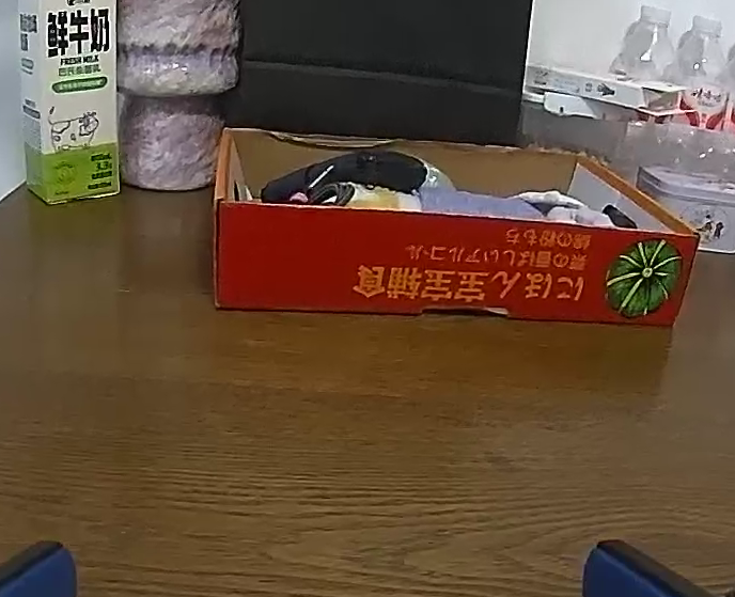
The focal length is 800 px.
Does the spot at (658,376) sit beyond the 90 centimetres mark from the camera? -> nope
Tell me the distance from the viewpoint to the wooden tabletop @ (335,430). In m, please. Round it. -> About 0.39 metres from the camera.
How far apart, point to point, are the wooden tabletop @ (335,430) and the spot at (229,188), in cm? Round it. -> Looks like 23 centimetres.
